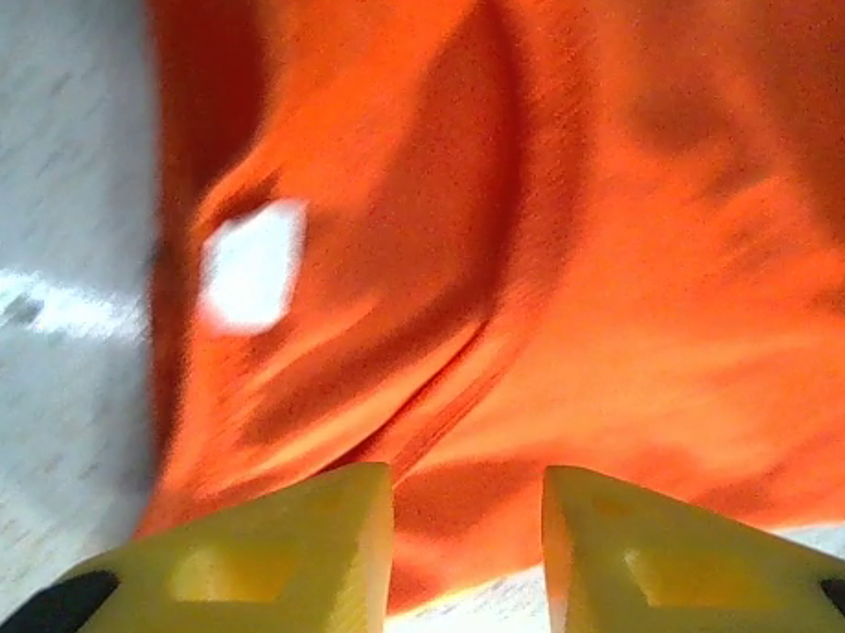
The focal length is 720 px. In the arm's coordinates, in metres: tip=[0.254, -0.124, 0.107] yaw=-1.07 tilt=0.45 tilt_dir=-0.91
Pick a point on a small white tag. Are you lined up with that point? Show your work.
Small white tag: pixel (251, 264)
Where the gripper would land: (327, 290)
Error right in the picture ≈ -0.015 m
Error up in the picture ≈ 0.010 m
Picture right, in the arm's axes = (cos(yaw), sin(yaw)) = (cos(-1.07), sin(-1.07)) = (0.480, -0.877)
Picture up, in the arm's axes = (-sin(yaw), cos(yaw)) = (0.877, 0.480)
Move = error right * picture right + error up * picture up = -0.015 * (0.480, -0.877) + 0.010 * (0.877, 0.480) = (0.002, 0.018) m
New position = tip + move = (0.254, -0.124) + (0.002, 0.018) = (0.256, -0.106) m
Distance to move = sqrt(0.002^2 + 0.018^2) = 0.018 m
Lined up (within 0.02 m)? 0.018 < 0.02, so yes
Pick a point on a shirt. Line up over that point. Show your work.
Shirt: pixel (604, 168)
Where the gripper would land: (327, 290)
Error right in the picture ≈ 0.063 m
Error up in the picture ≈ 0.019 m
Picture right, in the arm's axes = (cos(yaw), sin(yaw)) = (cos(-1.07), sin(-1.07)) = (0.480, -0.877)
Picture up, in the arm's axes = (-sin(yaw), cos(yaw)) = (0.877, 0.480)
Move = error right * picture right + error up * picture up = 0.063 * (0.480, -0.877) + 0.019 * (0.877, 0.480) = (0.047, -0.046) m
New position = tip + move = (0.254, -0.124) + (0.047, -0.046) = (0.301, -0.170) m
Distance to move = sqrt(0.047^2 + (-0.046)^2) = 0.066 m
Already lined up (within 0.02 m)? 0.066 >= 0.02, so no
